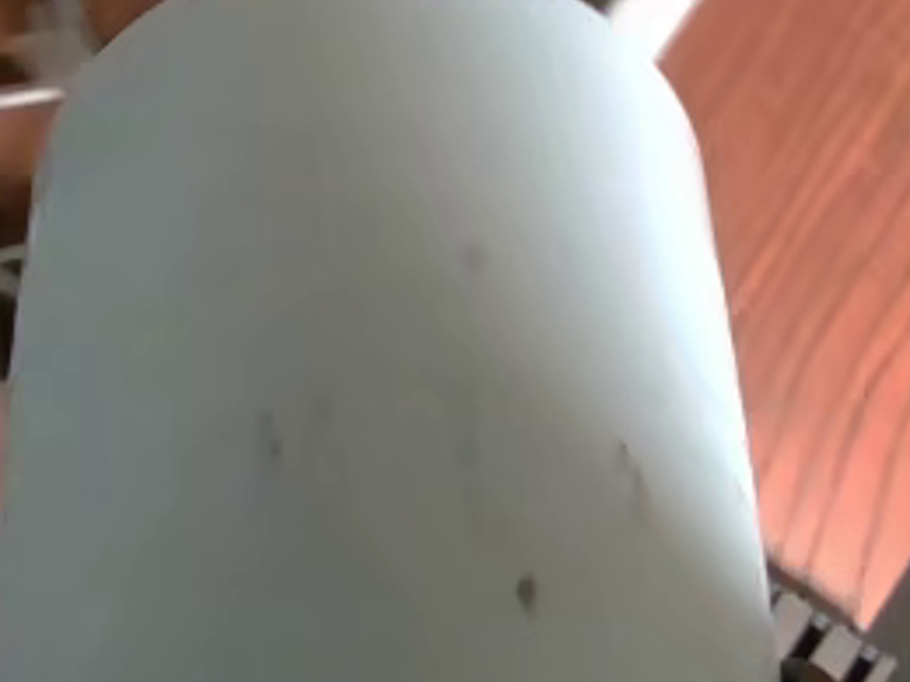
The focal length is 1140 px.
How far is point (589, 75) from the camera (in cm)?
10.0
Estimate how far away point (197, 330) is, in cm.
8.2
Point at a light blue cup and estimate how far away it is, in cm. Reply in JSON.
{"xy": [386, 428], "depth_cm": 7.8}
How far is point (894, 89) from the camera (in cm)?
34.3
